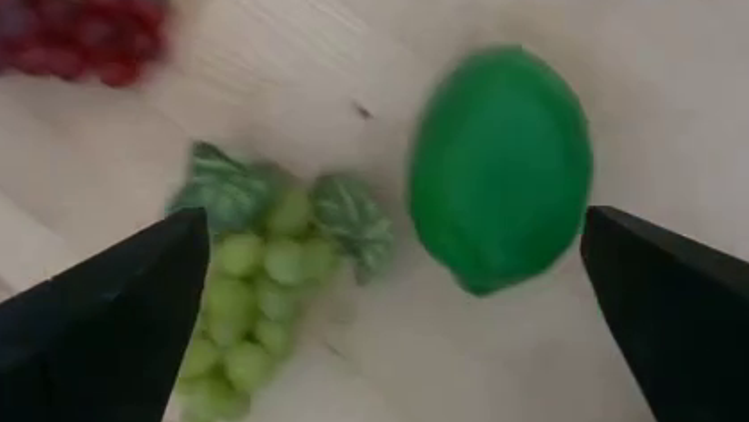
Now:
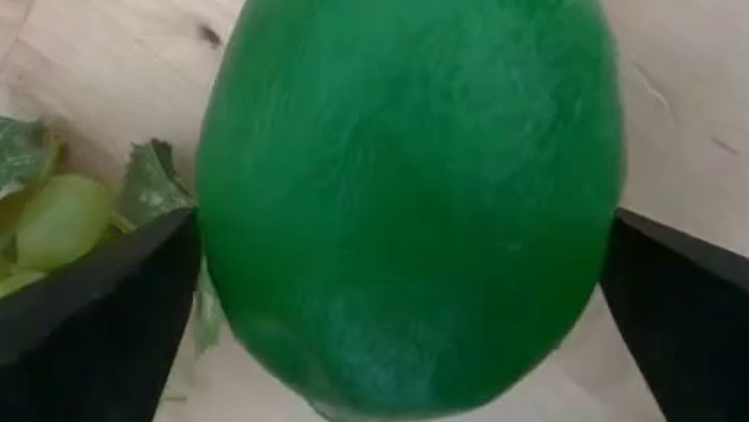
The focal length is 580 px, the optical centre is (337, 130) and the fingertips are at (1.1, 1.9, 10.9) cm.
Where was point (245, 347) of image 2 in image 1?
[430, 254]
